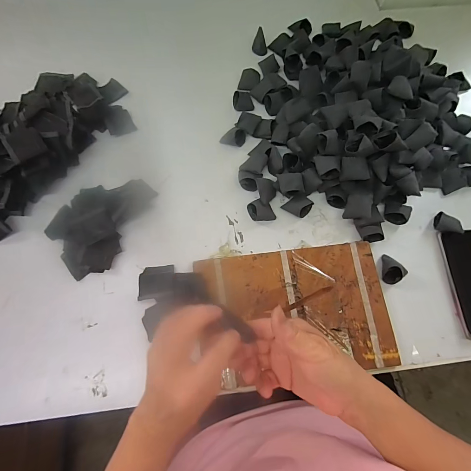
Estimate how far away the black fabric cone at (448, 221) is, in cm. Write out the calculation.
Edges: (433, 225), (461, 225)
True span ≈ 4.6 cm
Apparent span = 461 − 433 = 28 px
Focal length ≈ 280 px
Depth = focal length × true span ÷ apparent span = 280 × 4.6 ÷ 28 = 46.0 cm
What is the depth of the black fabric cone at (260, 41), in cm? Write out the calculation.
Edges: (258, 27), (264, 55)
True span ≈ 5.7 cm
Apparent span = √((264 − 258)² + (55 − 27)²) = 29 px
Depth = focal length × true span ÷ apparent span = 280 × 5.7 ÷ 29 = 55.0 cm
